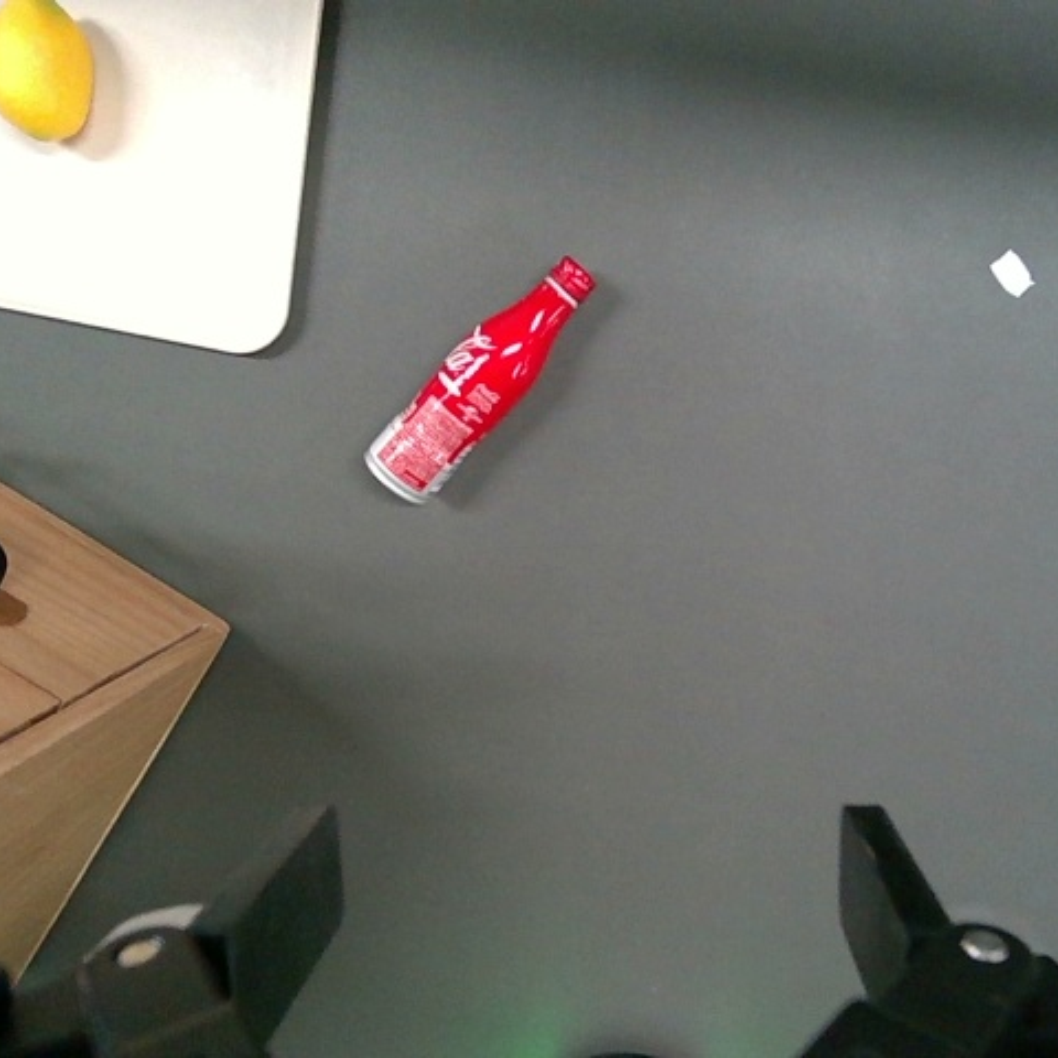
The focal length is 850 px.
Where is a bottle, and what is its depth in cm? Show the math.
Pixel: (494, 364)
Edges: (387, 486), (581, 267)
Apparent size = √((581 - 387)² + (486 - 267)²) = 293 px
Physical size ≈ 18.8 cm
Distance from the camera = focal length · physical size / apparent size = 850 · 18.8 / 293 = 54.5 cm
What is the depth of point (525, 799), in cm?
64.3
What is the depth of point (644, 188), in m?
0.560
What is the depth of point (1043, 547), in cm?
60.7
